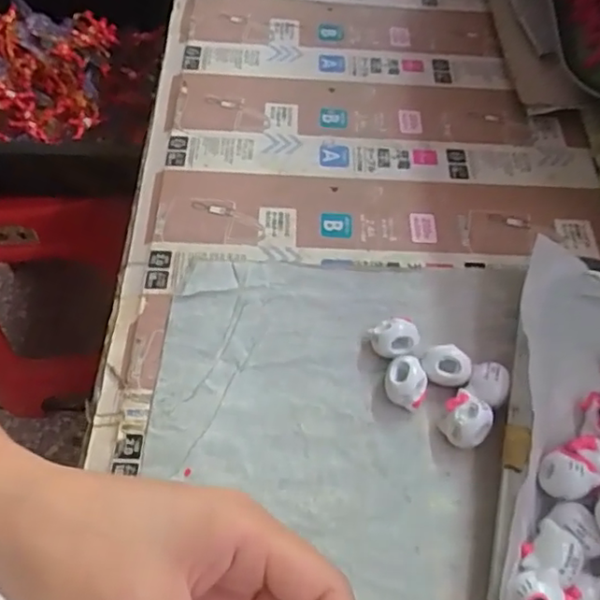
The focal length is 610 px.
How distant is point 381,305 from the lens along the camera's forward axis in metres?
0.353

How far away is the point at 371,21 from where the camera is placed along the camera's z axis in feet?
1.620

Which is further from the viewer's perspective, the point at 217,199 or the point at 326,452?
the point at 217,199

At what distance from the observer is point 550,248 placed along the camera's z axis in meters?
0.341

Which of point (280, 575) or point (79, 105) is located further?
point (79, 105)

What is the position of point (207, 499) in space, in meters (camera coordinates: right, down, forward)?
(-0.029, 0.062, 0.189)

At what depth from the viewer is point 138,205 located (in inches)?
15.50

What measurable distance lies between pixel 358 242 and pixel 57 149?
1.300ft

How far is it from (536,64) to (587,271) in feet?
0.636

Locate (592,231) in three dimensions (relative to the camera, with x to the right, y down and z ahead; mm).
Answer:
(189, -44, 391)

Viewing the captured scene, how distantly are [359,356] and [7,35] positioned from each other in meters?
0.681

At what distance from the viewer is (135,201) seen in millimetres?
400

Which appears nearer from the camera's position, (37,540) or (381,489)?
(37,540)

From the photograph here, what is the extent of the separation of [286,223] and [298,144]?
0.072 metres

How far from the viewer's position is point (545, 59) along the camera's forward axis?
455 mm

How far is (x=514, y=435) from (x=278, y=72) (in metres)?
0.315

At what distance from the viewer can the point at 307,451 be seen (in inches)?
12.08

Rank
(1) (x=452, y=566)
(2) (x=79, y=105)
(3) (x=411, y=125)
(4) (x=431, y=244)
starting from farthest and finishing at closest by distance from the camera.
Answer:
1. (2) (x=79, y=105)
2. (3) (x=411, y=125)
3. (4) (x=431, y=244)
4. (1) (x=452, y=566)

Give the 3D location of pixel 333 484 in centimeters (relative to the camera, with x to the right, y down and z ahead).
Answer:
(1.6, 9.1, 29.9)

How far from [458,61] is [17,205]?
51.5 centimetres

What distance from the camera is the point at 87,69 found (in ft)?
2.550

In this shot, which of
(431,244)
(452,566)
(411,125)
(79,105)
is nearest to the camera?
(452,566)

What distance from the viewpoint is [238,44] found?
0.477m
